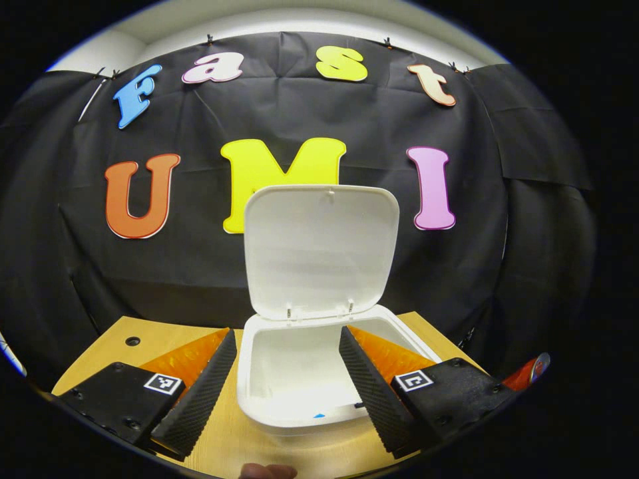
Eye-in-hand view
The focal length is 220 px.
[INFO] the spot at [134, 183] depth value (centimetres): 43.1
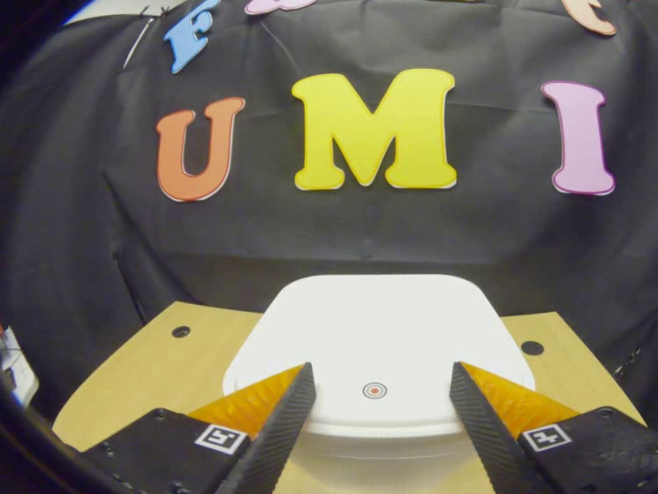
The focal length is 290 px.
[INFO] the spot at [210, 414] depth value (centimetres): 8.8
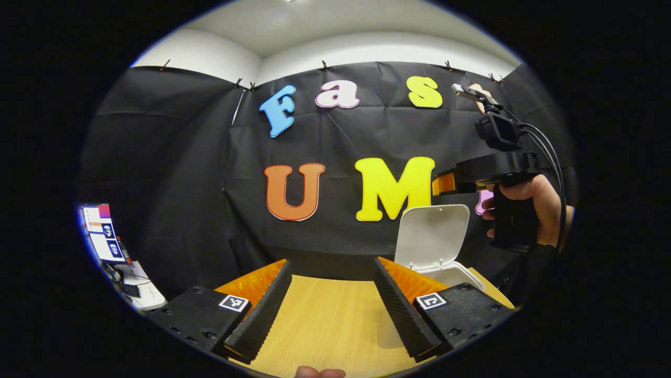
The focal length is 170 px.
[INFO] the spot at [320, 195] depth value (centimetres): 70.1
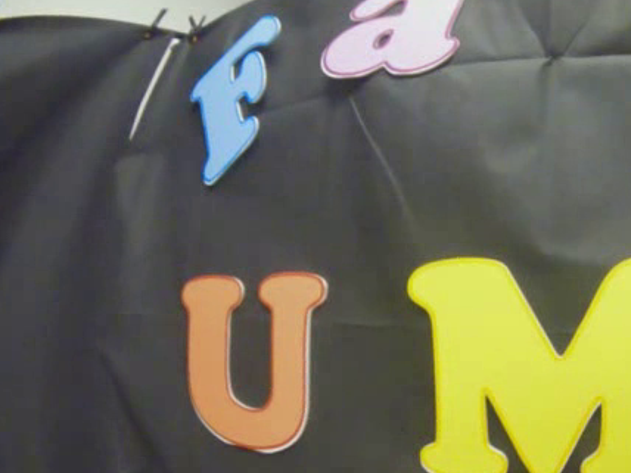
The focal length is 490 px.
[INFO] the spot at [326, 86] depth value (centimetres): 73.1
